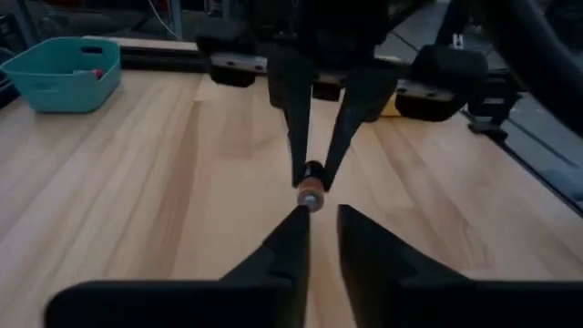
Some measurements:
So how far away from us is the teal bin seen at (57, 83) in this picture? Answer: 374mm
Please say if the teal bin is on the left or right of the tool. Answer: left
